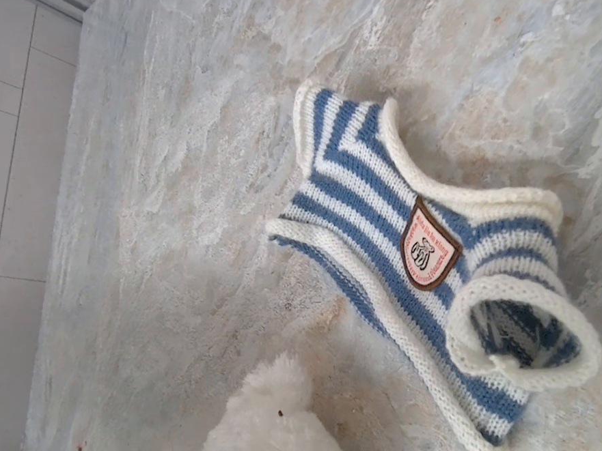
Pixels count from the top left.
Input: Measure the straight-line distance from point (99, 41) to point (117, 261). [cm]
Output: 31.3
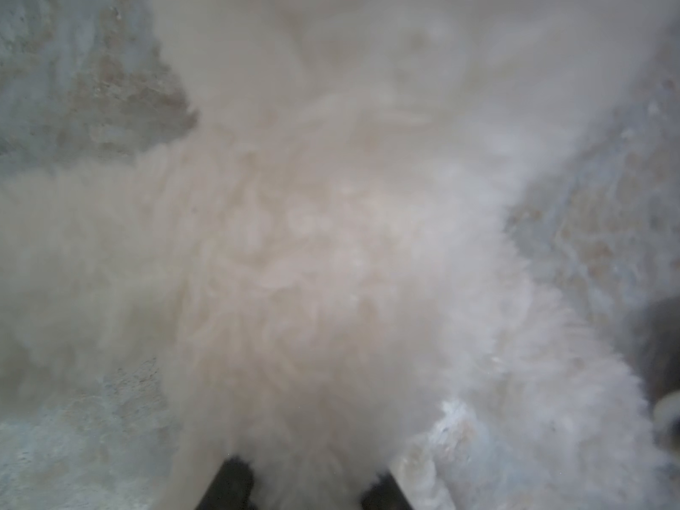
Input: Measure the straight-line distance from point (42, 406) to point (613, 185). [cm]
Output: 30.8
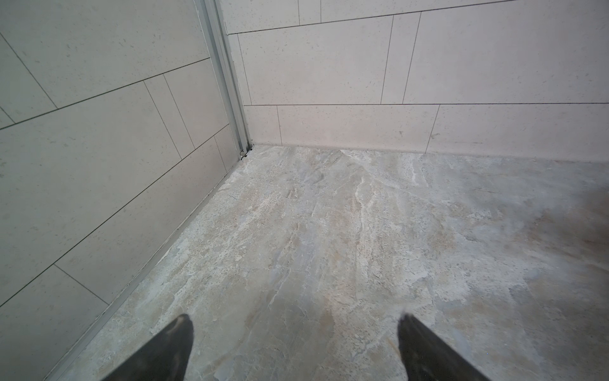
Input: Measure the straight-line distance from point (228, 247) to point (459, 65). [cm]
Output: 43.7
